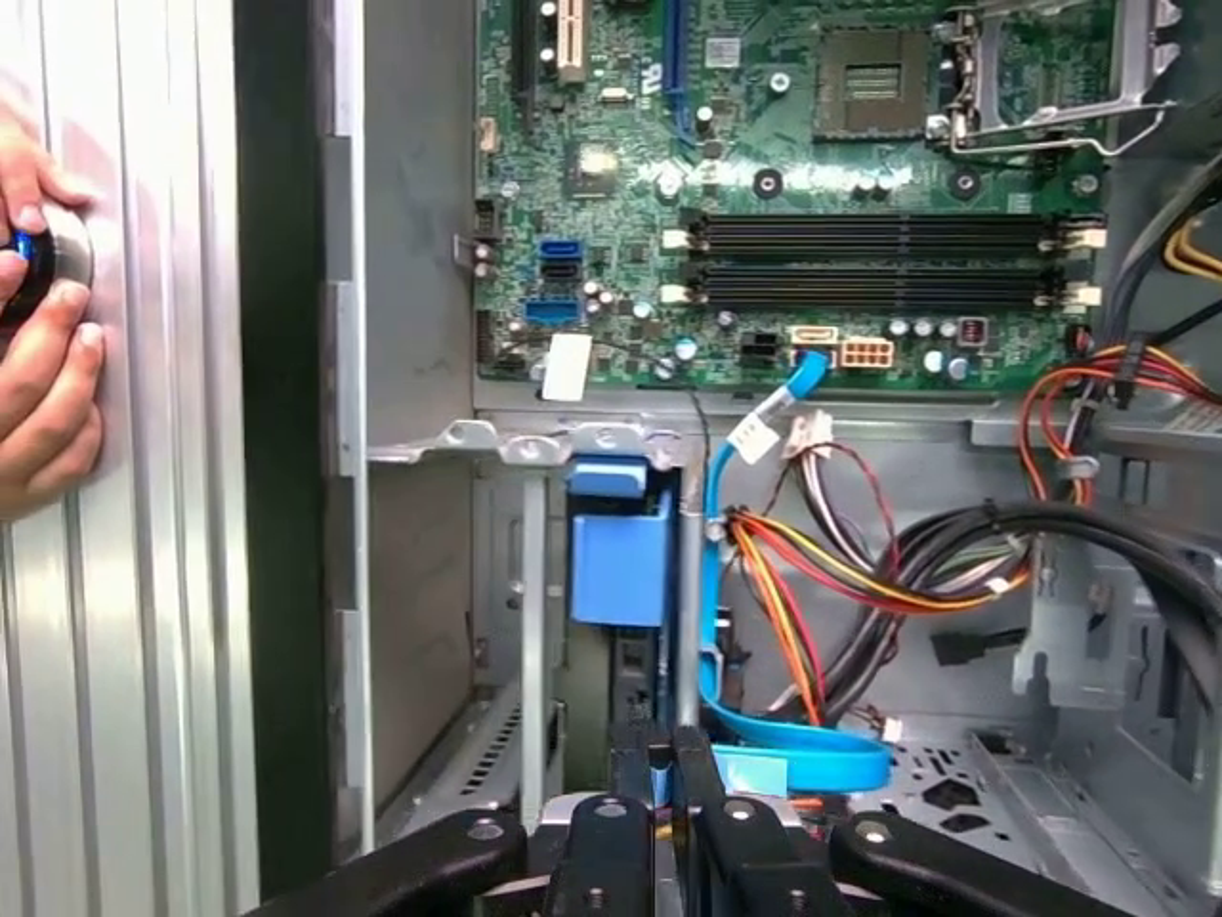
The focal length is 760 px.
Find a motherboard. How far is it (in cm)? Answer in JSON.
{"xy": [732, 190], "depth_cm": 30.4}
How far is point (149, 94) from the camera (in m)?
0.352
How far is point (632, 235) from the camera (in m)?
0.311
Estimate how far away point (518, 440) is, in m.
0.180
